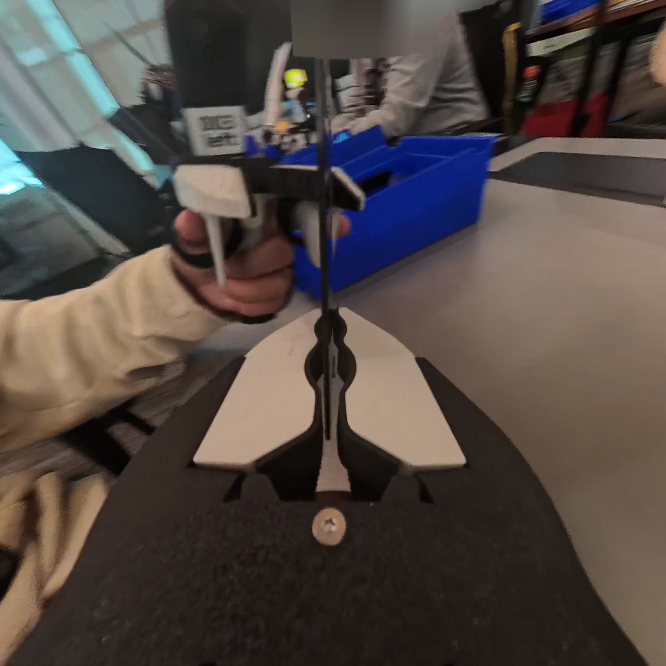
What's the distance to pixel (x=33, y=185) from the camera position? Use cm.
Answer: Close to 343.7 cm.
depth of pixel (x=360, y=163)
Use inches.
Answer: 19.3 in from the camera.
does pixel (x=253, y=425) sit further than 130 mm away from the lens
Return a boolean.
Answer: false
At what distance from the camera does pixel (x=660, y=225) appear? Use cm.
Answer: It's 29.0 cm away.
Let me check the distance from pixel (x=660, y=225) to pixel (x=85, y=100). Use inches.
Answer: approx 222.7 in
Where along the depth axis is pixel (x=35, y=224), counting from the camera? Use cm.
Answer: Maybe 348.0 cm.
